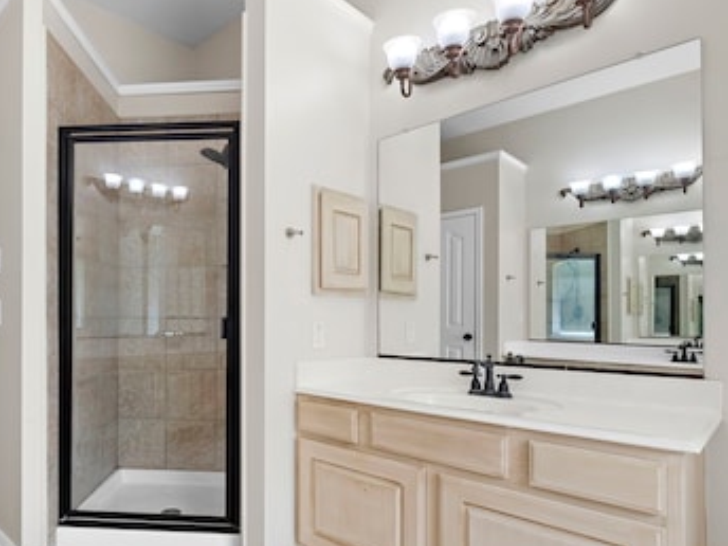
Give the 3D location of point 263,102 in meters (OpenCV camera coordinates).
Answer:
(-0.43, -0.68, 2.10)

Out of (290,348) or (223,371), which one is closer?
(290,348)

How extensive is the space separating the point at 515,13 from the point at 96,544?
276 centimetres

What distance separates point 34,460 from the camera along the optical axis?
1922mm

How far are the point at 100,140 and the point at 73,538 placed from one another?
6.22 feet

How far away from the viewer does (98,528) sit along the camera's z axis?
2052mm

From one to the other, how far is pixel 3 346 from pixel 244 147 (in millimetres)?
1466

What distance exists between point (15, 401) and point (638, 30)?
277 cm

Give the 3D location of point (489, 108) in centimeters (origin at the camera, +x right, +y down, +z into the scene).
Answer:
(46, -65, 234)

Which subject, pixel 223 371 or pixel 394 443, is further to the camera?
pixel 223 371

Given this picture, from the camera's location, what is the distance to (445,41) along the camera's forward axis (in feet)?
7.49

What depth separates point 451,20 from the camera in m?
2.26

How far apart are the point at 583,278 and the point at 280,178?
1203 millimetres

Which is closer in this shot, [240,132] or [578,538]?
[578,538]

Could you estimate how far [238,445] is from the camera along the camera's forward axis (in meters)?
2.21

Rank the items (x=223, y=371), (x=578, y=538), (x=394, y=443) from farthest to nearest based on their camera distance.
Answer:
(x=223, y=371) > (x=394, y=443) > (x=578, y=538)

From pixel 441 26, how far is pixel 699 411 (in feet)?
5.42

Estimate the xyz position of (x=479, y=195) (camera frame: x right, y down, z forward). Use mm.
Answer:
(441, -312, 2382)

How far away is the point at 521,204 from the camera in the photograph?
7.54ft

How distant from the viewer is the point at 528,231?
2.26 meters

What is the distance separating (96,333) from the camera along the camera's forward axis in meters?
2.62

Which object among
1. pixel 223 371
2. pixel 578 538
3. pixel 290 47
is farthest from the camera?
pixel 223 371

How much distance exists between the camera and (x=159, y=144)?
2.67m
